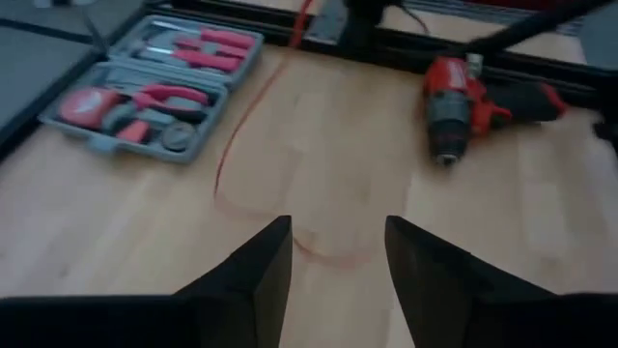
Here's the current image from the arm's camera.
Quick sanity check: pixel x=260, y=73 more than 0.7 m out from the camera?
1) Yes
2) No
2
